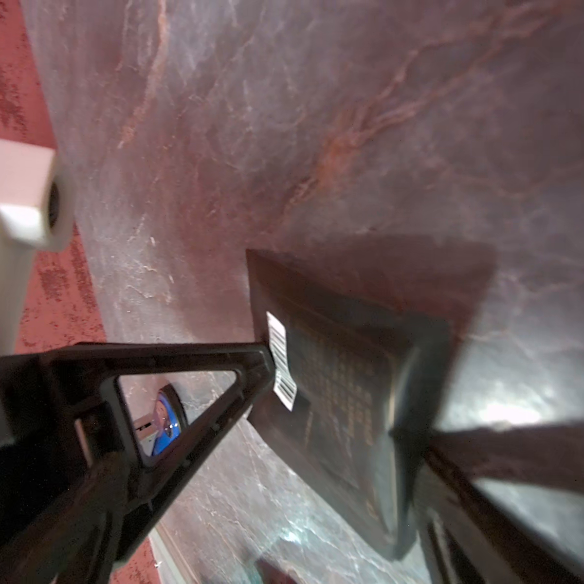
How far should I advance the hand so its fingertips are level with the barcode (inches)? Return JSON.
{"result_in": 1.6}
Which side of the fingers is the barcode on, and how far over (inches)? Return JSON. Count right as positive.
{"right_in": 0.3}
